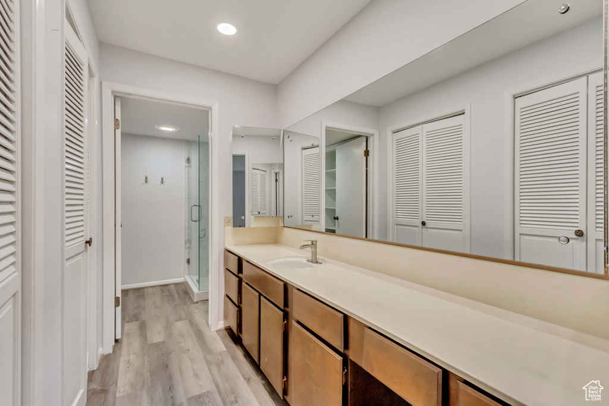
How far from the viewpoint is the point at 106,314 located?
226 cm

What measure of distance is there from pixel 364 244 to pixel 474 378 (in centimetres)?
111

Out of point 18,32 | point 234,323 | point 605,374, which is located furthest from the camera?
point 234,323

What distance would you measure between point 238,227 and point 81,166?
52.1 inches

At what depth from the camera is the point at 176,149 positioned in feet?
14.0

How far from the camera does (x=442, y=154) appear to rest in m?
1.29

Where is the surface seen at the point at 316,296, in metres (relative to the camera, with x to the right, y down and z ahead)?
(0.06, 0.43, 1.26)

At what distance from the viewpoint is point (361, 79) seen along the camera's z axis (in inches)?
71.6

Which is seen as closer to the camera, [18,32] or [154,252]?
[18,32]

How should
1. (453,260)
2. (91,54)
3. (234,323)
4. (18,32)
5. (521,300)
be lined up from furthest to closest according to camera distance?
(234,323), (91,54), (453,260), (521,300), (18,32)

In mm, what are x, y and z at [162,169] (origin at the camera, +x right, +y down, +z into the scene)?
(-2149, -505, 4164)

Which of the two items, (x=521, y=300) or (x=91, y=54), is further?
(x=91, y=54)

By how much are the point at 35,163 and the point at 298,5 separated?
5.47 feet

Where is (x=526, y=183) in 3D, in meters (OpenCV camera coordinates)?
(0.82, -0.07, 1.02)

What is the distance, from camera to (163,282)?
13.6 feet

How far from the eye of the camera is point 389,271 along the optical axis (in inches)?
62.0

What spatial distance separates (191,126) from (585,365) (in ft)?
12.5

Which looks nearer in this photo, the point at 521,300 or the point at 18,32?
the point at 18,32

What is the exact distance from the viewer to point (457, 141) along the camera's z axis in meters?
1.23

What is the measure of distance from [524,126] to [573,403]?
0.87m

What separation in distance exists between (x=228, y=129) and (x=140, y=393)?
86.1 inches

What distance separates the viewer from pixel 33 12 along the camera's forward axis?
899 mm

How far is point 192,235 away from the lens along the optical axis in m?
3.97
